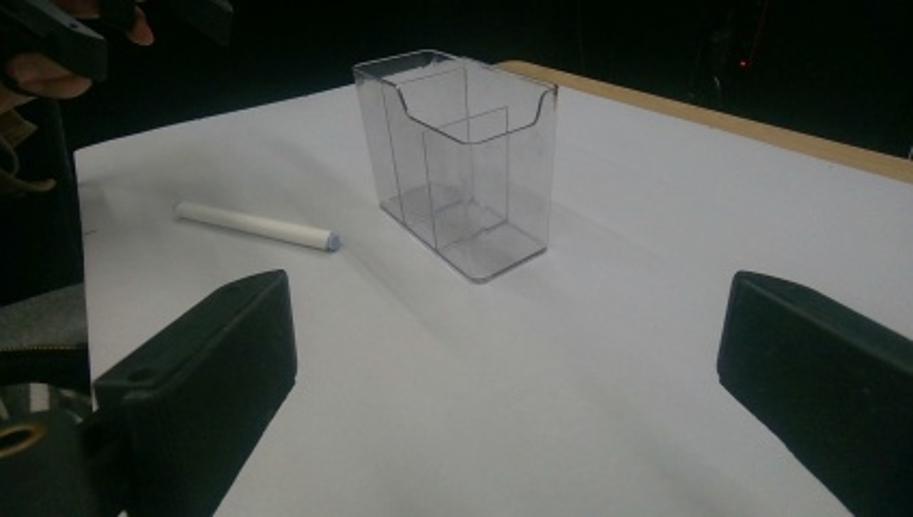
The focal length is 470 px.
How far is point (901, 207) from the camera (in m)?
0.309
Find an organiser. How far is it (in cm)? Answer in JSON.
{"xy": [464, 156], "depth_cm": 22.4}
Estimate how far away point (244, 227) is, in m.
0.327
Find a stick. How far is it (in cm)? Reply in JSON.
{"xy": [257, 227], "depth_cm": 32.2}
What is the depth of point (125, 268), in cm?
30.1
